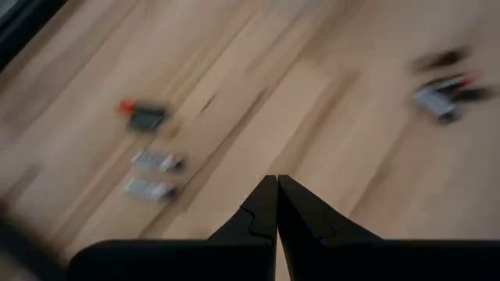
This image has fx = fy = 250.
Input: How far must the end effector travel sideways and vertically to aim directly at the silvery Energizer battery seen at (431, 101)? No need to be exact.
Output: Needs 0.18m to the right and 0.01m up to point at the silvery Energizer battery seen at (431, 101).
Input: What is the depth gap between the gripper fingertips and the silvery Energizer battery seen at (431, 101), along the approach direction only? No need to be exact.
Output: The silvery Energizer battery seen at (431, 101) is 0.17m ahead.
